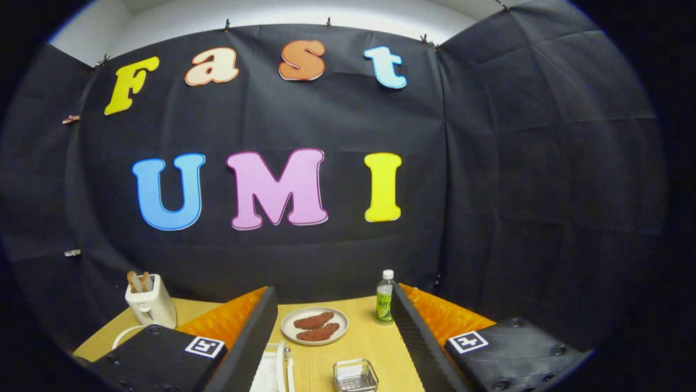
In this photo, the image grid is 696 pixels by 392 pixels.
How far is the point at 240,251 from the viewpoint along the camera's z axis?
72.3 cm

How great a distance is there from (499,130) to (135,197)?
4.762 ft

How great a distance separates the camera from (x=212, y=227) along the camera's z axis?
27.43 inches

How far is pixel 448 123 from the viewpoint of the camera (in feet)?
3.239

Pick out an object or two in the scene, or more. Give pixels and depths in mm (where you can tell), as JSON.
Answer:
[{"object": "green label", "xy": [384, 297], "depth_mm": 547}, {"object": "small clear square basket", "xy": [355, 379]}, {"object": "white dish rack", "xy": [272, 380]}, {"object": "wooden table", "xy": [315, 371]}, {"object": "white toaster", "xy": [152, 301]}, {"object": "small plate", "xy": [314, 325], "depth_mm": 555}]

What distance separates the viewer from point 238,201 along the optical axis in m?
0.726

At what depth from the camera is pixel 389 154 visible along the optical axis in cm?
90.4

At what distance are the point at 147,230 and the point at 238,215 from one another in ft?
1.293

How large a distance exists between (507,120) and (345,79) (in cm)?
69.4

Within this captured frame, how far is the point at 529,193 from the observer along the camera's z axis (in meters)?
0.657

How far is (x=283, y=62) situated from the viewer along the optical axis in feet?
2.527

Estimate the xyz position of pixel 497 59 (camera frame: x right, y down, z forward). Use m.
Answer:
(0.672, -0.682, 0.677)

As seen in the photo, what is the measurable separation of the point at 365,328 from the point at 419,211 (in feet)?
1.905

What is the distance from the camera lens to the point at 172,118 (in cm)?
64.3

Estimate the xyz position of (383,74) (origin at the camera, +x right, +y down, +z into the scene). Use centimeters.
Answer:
(16.8, -62.8, 90.7)

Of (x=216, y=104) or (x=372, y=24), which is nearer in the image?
(x=216, y=104)

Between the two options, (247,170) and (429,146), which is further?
(429,146)

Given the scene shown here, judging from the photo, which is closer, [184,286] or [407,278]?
[184,286]
